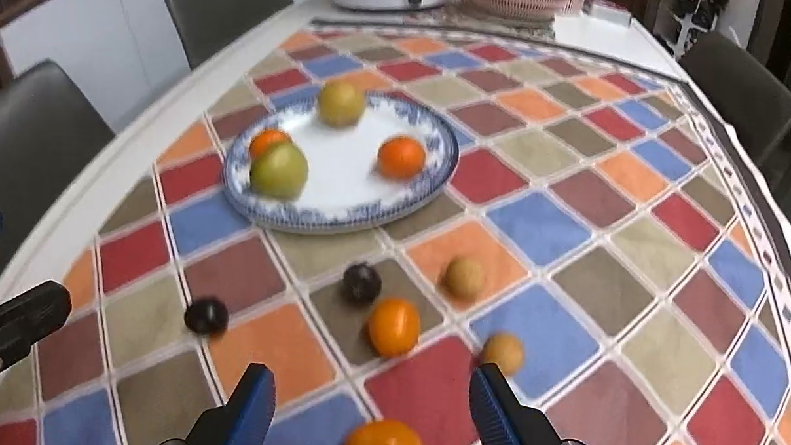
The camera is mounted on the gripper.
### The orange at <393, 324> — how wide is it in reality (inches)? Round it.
1 inch, roughly.

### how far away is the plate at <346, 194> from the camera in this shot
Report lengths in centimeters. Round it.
Close to 33 centimeters.

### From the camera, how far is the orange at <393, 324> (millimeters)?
222 millimeters, roughly.

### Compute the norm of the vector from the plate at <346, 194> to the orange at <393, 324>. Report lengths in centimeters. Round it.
Somewhere around 14 centimeters.

